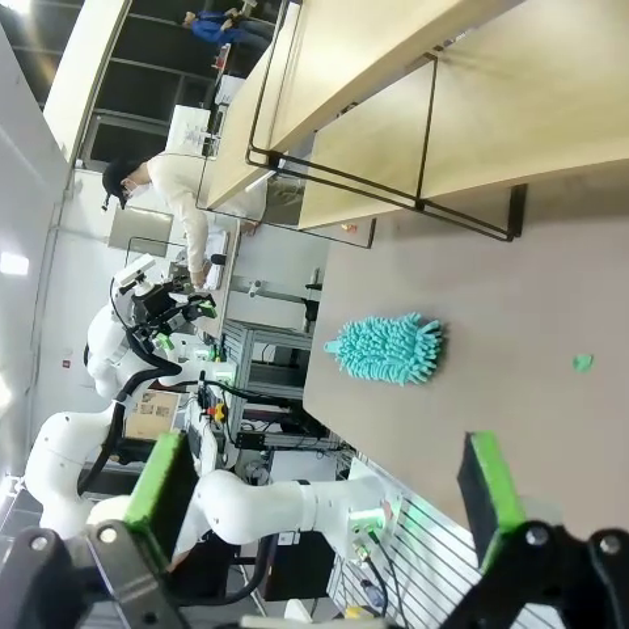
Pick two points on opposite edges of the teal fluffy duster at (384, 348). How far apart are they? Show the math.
True size ≈ 10.7 cm
Edges: (382, 318), (387, 381)
Size in the image = √((387 - 382)² + (381 - 318)²) = 63 px
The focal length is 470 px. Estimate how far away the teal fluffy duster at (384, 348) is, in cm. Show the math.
Depth = focal length · true size / size in the image = 470 · 10.7 / 63 = 79.8 cm
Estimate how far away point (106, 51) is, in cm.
354.7
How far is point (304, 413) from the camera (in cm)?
250.9
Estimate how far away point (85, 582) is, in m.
0.09
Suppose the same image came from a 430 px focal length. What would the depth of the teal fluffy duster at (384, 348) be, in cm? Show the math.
Depth = focal length · true size / size in the image = 430 · 10.7 / 63 = 73.0 cm
